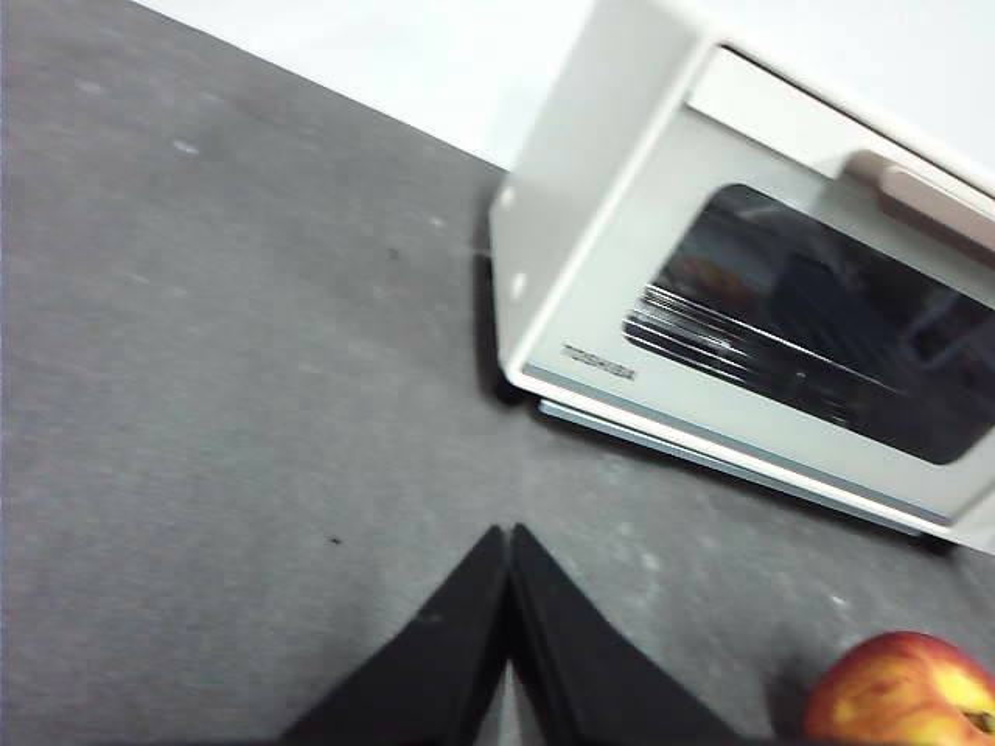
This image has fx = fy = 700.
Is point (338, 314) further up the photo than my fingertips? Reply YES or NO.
YES
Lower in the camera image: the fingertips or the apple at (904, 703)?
the apple at (904, 703)
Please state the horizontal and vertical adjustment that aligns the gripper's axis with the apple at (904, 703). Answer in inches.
5.4 inches to the right, then 4.8 inches down
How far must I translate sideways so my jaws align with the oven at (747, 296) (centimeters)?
11.0 centimeters to the right
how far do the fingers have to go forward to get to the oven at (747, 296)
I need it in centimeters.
21.8 centimeters
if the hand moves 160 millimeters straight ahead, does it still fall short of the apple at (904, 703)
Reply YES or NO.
NO
